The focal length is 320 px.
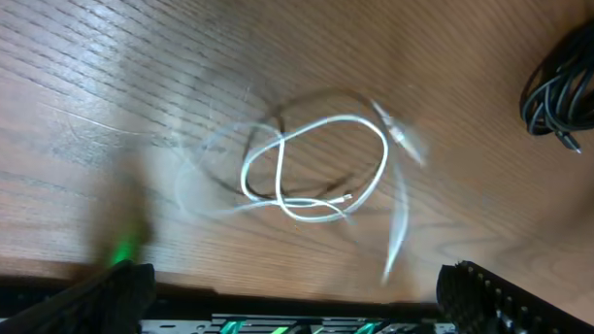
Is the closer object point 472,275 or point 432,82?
point 472,275

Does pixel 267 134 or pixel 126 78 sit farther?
pixel 267 134

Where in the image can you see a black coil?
(563, 84)

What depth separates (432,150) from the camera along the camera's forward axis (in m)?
0.266

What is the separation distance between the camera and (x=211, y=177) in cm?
22.9

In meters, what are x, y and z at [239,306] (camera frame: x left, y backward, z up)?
(0.069, -0.374, -0.166)

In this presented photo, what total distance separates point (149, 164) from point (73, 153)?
0.141 ft

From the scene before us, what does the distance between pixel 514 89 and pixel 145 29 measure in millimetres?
256

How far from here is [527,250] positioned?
49.1 centimetres

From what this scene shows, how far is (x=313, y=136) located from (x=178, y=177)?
9.9cm

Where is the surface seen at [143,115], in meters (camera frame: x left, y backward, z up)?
(0.090, -0.183, 0.030)

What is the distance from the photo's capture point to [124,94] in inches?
6.77

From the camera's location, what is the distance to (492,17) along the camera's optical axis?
190 mm

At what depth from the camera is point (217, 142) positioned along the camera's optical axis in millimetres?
209

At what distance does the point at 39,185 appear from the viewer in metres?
0.201

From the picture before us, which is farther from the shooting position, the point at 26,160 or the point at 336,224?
the point at 336,224

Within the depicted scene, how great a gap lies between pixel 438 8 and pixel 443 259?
0.362 metres

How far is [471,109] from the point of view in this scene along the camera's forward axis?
0.241m
